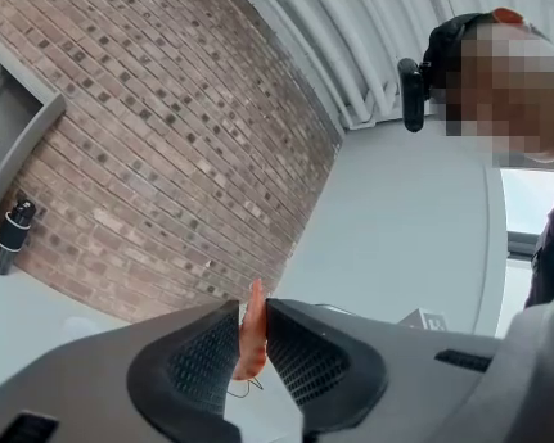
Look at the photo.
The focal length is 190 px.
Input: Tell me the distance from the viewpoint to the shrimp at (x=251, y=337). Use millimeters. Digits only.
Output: 109
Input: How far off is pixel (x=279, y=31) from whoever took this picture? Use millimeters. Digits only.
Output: 963
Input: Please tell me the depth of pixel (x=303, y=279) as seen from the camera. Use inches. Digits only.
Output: 45.8
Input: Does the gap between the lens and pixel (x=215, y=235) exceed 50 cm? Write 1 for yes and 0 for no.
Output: 1
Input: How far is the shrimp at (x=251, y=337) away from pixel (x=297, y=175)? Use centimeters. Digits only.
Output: 118.0
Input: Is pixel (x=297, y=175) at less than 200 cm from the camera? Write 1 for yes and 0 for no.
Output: 1
